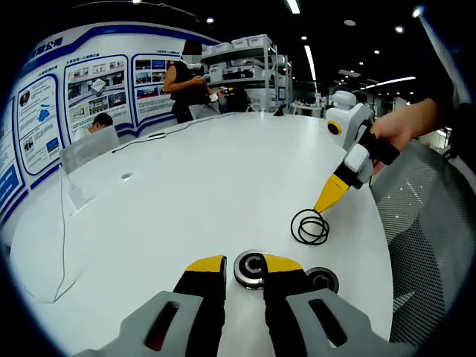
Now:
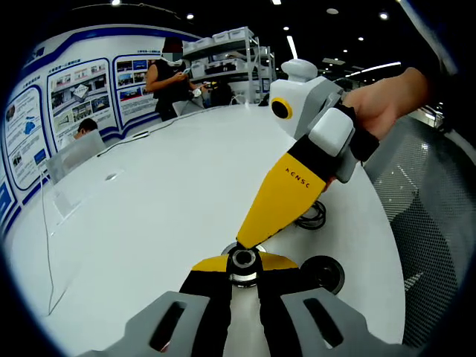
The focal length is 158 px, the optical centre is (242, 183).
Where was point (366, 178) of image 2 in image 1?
[371, 197]
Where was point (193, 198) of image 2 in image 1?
[208, 205]
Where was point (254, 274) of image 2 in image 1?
[261, 278]
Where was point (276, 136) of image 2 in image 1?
[289, 149]
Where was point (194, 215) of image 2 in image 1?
[209, 221]
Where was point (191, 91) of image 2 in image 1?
[208, 96]
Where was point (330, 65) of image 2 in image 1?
[346, 76]
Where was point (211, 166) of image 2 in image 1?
[226, 176]
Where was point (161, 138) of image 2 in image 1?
[176, 141]
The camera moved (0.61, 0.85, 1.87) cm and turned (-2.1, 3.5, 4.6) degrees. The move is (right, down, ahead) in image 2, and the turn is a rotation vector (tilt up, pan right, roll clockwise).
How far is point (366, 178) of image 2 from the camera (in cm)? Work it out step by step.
In image 1: (371, 197)
Lens distortion: too large to triangulate
Depth ≈ 24.0 cm
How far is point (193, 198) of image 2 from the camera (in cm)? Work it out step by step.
In image 1: (208, 205)
Lens distortion: small
Without the rotation = (208, 205) rotated by (2.1, -3.5, -4.6) degrees = (200, 202)
Shift in x = 200 - 193 = 7 px, too small to triangulate
Depth ≈ 22.8 cm
